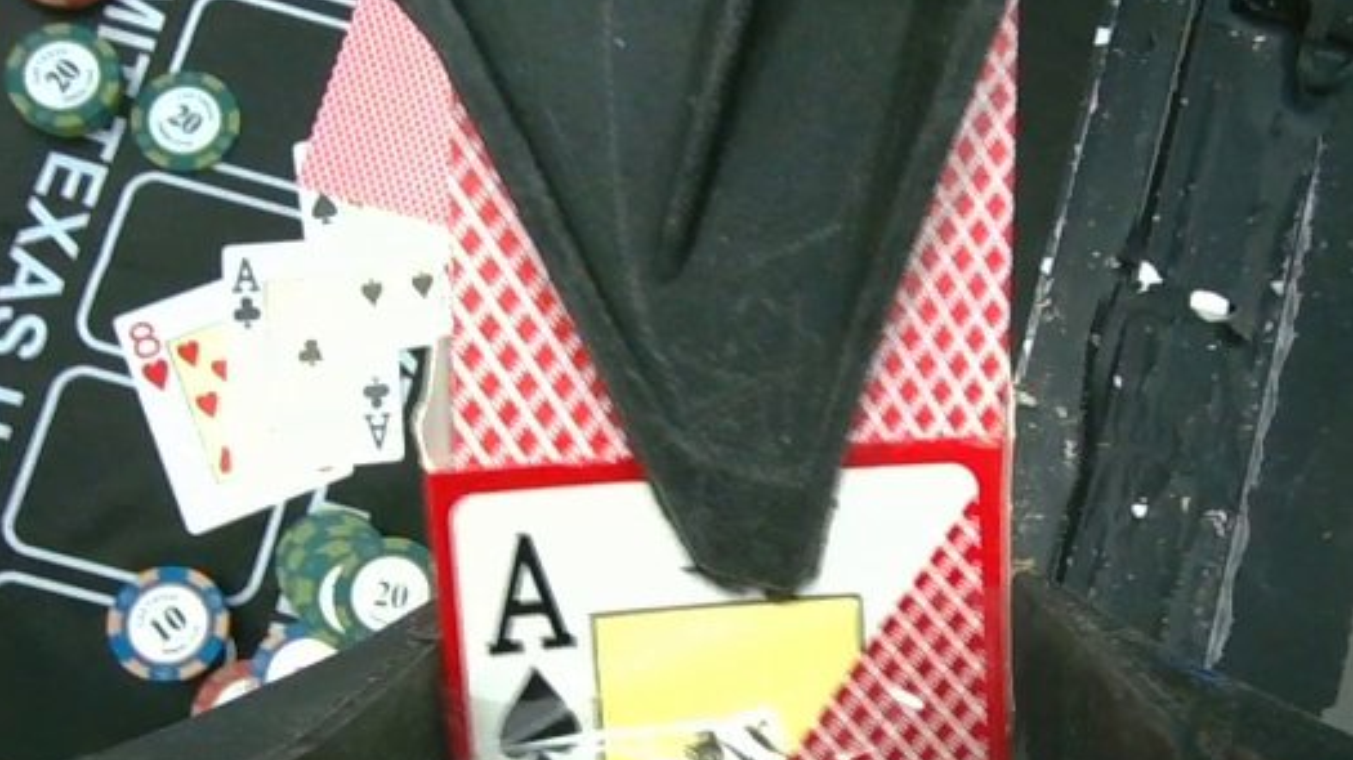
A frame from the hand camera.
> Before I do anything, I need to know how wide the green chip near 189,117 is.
Something like 1.6 in.
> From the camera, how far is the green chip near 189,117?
Somewhere near 15.1 in.
